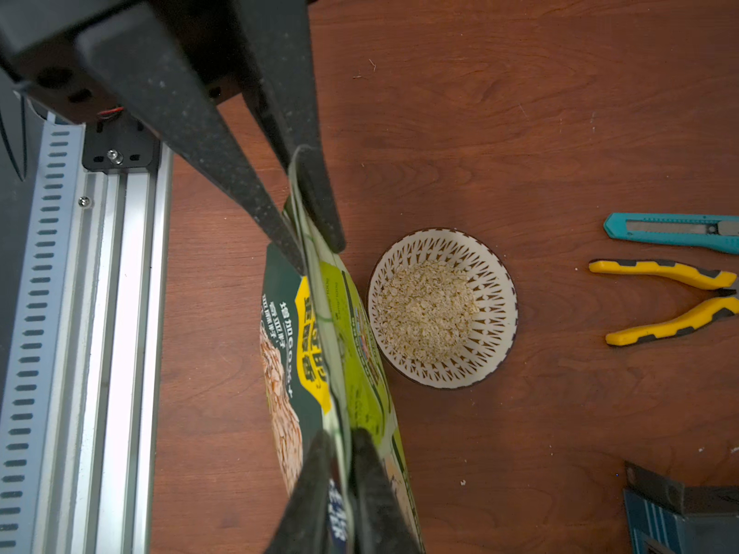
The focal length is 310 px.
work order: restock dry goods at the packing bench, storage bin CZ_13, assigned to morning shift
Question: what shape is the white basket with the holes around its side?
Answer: it's round.

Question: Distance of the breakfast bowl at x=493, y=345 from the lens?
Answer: 25.4 cm

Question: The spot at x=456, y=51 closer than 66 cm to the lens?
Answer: yes

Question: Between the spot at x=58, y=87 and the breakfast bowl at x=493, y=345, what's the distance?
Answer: 27.0 cm

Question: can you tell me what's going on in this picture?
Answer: a black gripper is holding a green and yellow food bag by its top edge over a brown wooden table, with a white basket of flakes and some hand tools nearby.

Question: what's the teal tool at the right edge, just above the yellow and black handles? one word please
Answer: cutter

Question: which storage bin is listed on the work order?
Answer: the storage bin listed is CZ_13.

